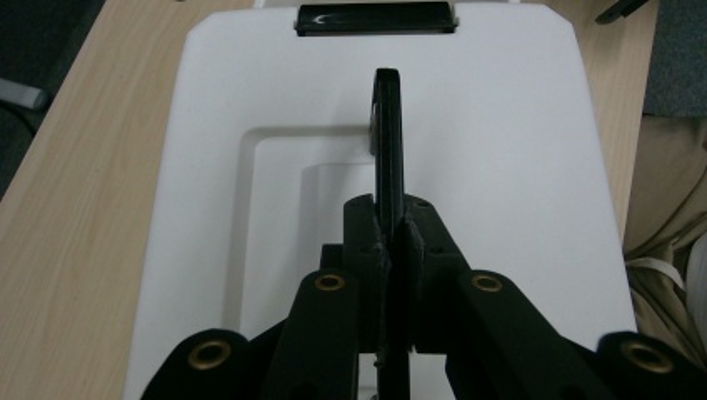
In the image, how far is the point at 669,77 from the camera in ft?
3.270

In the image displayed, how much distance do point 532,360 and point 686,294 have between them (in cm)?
48.7

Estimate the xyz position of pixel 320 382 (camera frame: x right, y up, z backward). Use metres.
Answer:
(-0.004, -0.025, -0.049)

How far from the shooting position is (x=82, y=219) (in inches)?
14.48

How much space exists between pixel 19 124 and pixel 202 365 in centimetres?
167.2

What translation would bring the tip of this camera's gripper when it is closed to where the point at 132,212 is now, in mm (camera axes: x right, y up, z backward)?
(-234, -5, -251)

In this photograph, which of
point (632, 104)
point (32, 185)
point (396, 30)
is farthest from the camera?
point (32, 185)

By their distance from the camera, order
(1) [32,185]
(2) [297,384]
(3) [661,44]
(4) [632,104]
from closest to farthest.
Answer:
(2) [297,384]
(4) [632,104]
(1) [32,185]
(3) [661,44]

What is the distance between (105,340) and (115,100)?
9.89 inches

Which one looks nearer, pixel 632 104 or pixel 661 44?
pixel 632 104

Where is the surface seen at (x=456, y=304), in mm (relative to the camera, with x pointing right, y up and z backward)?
(21, -21, -73)

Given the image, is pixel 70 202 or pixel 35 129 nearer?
pixel 70 202

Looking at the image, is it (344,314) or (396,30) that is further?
(396,30)

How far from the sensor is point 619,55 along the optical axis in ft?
1.196

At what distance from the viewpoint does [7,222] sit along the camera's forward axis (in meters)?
0.375

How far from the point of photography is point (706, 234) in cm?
40.3

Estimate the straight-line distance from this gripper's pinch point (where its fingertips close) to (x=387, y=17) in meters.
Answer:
0.088

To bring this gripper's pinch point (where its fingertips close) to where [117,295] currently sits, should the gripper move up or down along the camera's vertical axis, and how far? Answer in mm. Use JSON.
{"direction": "down", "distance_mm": 85}

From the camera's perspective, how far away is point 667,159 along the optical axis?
0.418m

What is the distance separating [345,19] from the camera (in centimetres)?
14.7

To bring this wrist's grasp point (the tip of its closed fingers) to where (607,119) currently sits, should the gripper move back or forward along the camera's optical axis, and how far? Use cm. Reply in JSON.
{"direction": "forward", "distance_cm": 23.7}

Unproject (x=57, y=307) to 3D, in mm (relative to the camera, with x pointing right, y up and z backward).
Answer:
(-288, -104, -350)

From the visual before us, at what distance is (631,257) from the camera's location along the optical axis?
44.2 centimetres

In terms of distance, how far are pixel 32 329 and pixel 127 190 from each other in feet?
0.514

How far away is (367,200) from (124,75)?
41.3 cm

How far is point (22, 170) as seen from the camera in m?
0.387

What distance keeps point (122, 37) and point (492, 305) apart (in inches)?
19.72
